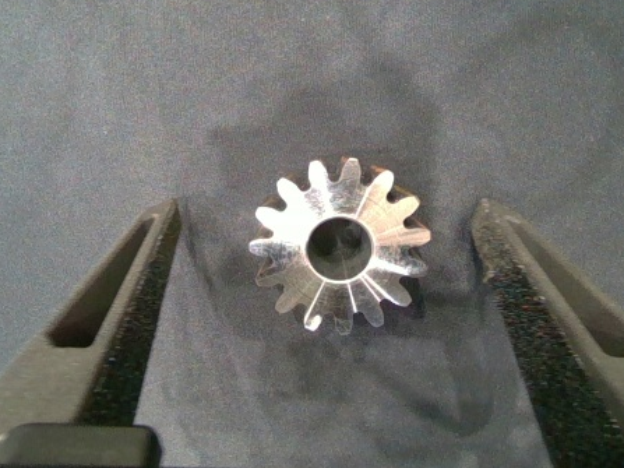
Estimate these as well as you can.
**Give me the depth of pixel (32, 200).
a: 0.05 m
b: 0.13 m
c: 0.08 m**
b

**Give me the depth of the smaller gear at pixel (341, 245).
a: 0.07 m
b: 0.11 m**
b

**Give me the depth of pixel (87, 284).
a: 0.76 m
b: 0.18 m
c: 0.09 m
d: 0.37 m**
c

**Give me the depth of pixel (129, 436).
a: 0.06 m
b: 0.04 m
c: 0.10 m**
a

